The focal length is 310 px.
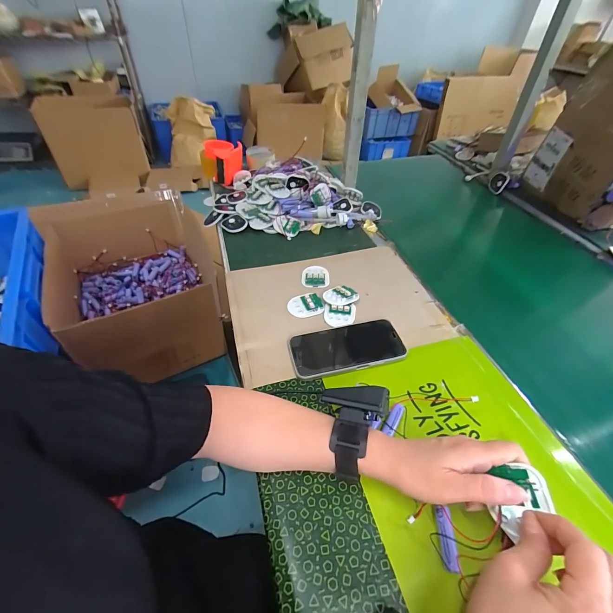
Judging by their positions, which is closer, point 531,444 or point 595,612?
point 595,612

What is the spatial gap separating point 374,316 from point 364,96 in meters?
0.492

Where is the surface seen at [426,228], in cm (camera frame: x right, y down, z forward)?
(43.3, -28.2, 111.2)

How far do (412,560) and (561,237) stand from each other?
0.766 metres

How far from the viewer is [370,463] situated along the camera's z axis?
0.285 m

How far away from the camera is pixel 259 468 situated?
0.320 m

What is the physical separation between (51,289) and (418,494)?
0.908 m

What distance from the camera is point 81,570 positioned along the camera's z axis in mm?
179

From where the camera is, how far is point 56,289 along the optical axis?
30.53 inches

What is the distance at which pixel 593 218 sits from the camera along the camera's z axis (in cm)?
68.9

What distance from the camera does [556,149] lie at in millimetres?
735

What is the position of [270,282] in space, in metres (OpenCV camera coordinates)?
(-0.066, -0.043, 0.557)

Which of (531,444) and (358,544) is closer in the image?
(358,544)

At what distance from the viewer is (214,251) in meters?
1.190

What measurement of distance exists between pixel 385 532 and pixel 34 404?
31.1 cm

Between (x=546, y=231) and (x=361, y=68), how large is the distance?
577 millimetres

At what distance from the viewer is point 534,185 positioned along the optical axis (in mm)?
808

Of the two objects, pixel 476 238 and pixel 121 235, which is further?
pixel 476 238

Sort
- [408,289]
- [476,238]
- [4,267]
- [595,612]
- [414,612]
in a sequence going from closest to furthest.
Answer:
[595,612], [414,612], [408,289], [4,267], [476,238]

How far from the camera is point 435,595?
269mm

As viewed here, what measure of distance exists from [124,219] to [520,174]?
1.069m

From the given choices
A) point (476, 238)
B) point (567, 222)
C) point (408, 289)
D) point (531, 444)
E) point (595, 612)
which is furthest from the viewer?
point (476, 238)

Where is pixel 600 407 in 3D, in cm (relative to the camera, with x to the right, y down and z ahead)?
(70.7, 24.4, 74.3)
